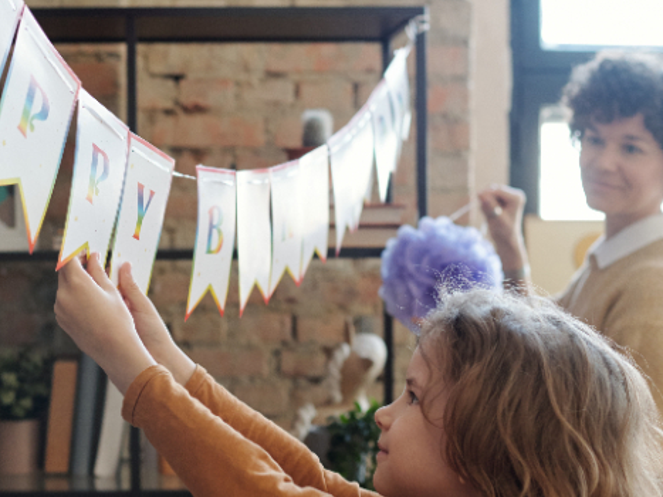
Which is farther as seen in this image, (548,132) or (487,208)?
(548,132)

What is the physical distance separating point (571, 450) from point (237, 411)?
0.37m

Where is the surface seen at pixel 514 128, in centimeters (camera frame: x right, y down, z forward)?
(45, -30, 245)

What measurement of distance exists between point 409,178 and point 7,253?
97 cm

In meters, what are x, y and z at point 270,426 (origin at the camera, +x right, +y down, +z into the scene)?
(-0.07, 0.21, 1.11)

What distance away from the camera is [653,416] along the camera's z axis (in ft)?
3.59

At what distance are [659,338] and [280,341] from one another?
0.91 m

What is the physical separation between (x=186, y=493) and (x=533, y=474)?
1.01 metres

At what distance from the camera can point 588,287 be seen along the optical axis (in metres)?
1.67

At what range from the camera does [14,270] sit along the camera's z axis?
6.70ft

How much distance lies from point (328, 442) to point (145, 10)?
90cm

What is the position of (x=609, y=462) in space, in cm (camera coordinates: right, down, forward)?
(27, 21, 97)

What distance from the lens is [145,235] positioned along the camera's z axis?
1083 millimetres

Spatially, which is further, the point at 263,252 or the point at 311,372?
the point at 311,372

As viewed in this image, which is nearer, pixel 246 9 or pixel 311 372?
pixel 246 9

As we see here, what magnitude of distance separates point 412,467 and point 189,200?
1247mm

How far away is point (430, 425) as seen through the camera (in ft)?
3.25

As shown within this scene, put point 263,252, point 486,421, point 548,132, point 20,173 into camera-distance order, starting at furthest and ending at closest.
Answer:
1. point 548,132
2. point 263,252
3. point 486,421
4. point 20,173

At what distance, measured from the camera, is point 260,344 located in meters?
2.17

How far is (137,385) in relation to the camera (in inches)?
35.2

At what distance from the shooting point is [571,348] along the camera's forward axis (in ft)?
3.23

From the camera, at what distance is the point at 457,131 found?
7.50 feet

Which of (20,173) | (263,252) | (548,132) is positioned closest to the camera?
(20,173)
